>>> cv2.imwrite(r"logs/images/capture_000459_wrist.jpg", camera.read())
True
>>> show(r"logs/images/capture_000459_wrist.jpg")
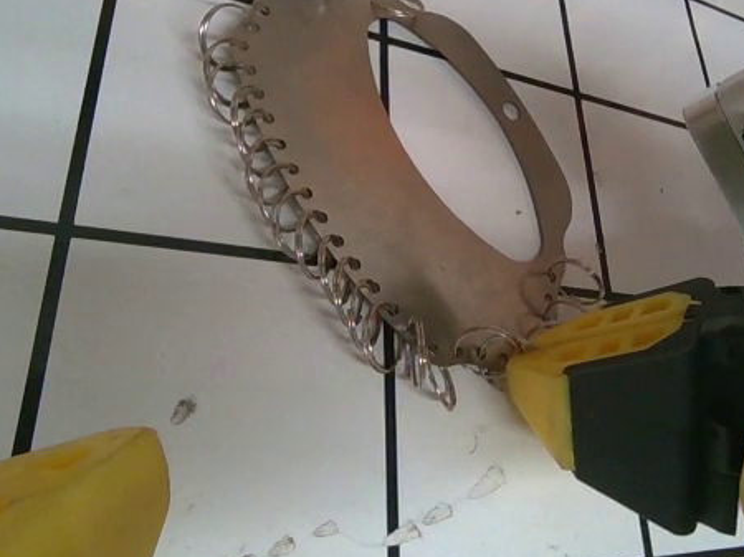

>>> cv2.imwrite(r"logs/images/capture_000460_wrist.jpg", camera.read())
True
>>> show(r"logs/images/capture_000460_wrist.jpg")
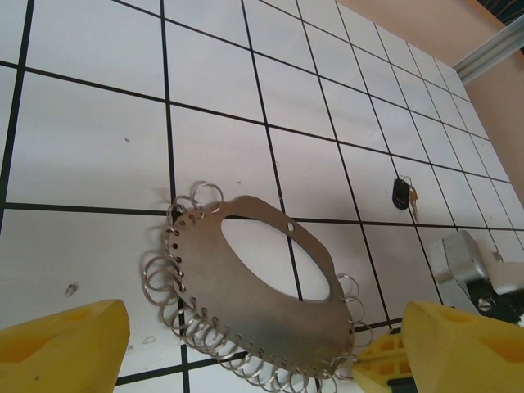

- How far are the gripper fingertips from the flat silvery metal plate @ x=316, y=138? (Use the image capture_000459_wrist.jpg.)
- Around 0.158 m, I'd say.
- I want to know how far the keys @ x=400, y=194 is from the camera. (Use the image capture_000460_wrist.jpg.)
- Somewhere near 0.399 m.
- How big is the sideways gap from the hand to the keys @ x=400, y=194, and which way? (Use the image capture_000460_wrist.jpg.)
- Around 0.170 m right.
